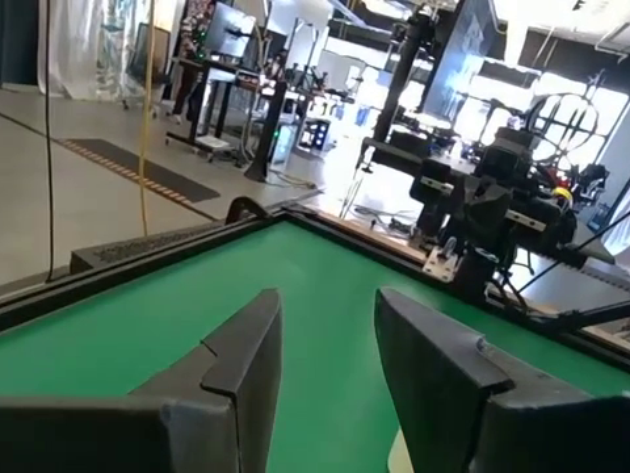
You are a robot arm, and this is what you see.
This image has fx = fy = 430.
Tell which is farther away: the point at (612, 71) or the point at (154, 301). The point at (612, 71), I'd say.
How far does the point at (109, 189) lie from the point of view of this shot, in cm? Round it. Somewhere near 302 cm.
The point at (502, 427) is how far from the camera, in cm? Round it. Estimated at 6 cm.
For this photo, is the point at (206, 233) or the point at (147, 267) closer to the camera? The point at (147, 267) is in front.
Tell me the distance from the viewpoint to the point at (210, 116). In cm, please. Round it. Approximately 484 cm.
